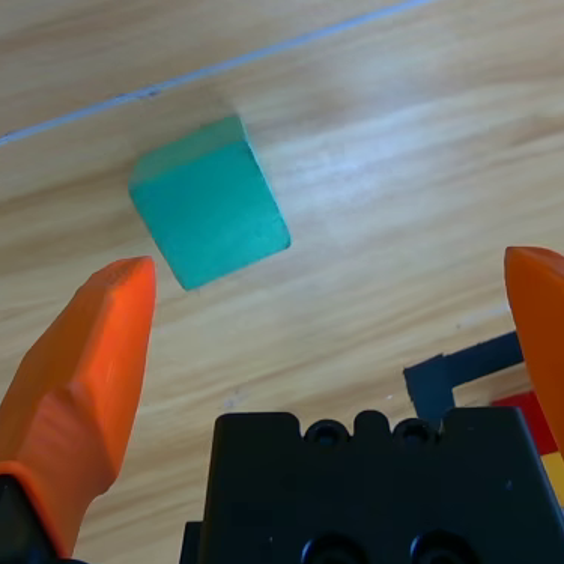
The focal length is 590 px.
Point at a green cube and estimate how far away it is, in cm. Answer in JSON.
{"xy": [211, 202], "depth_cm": 18.7}
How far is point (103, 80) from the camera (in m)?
0.21
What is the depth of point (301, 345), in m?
0.26
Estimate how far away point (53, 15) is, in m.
0.20
